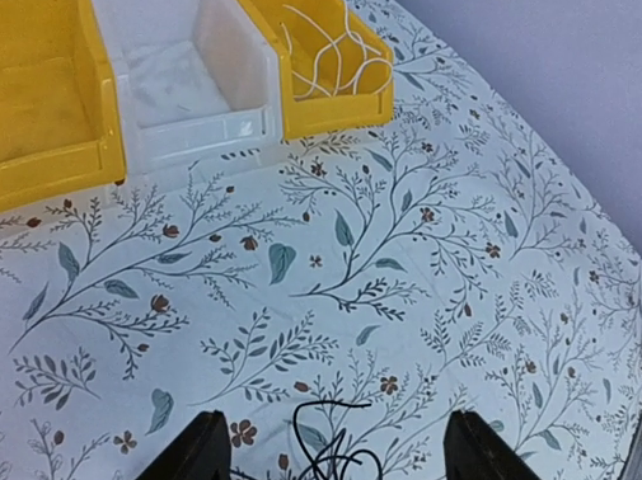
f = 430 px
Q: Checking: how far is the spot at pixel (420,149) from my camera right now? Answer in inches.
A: Looks like 16.8 in.
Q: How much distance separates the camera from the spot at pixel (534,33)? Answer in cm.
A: 53.1 cm, roughly.
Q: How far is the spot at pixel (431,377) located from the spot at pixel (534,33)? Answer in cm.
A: roughly 51.9 cm
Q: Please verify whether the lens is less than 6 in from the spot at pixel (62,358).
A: No.
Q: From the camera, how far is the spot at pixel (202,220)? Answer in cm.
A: 29.8 cm or so.
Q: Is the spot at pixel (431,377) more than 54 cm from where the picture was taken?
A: No.
